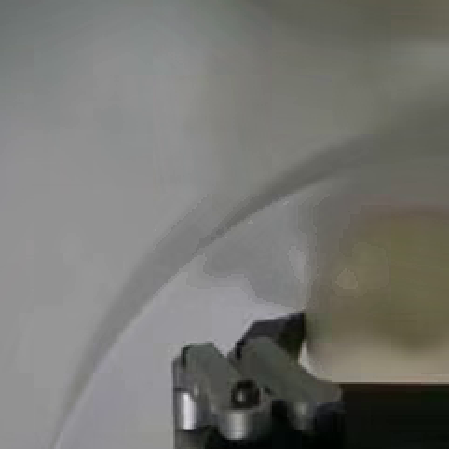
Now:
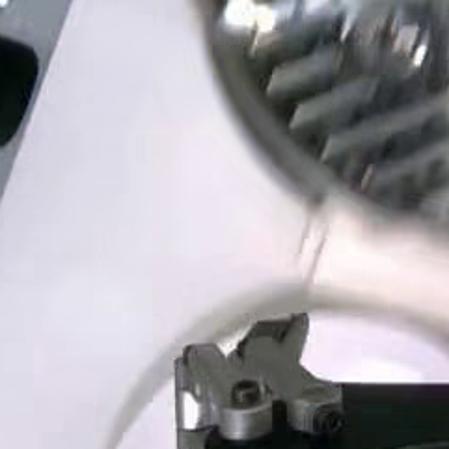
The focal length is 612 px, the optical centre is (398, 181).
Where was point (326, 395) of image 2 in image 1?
on the gripper
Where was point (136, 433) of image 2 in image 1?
out of view
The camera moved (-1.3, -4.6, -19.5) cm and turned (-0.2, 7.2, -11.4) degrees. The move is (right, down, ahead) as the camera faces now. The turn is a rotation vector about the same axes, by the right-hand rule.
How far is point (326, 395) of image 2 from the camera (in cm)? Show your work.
Match in image 1: it moves with the camera, so can't triangulate
Estimated depth ~ 14.7 cm
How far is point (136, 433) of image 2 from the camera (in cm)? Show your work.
Match in image 1: out of view, so can't triangulate
Estimated depth ~ 38.8 cm
